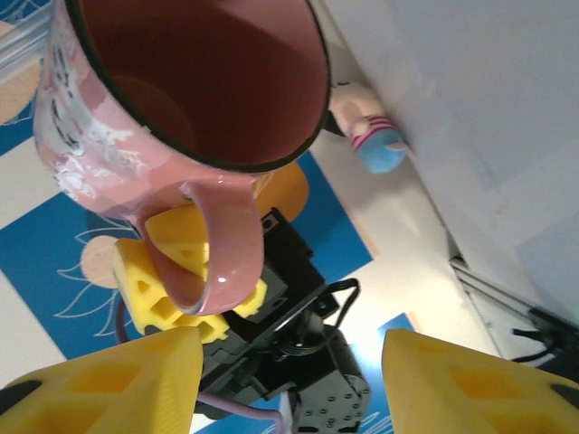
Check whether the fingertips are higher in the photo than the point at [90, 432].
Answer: Yes.
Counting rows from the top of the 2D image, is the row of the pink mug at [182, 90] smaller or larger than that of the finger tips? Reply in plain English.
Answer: The row number is smaller for the pink mug at [182, 90].
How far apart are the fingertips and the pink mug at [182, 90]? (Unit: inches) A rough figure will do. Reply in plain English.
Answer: The straight-line distance between the gripper tips and the pink mug at [182, 90] is 6 in.
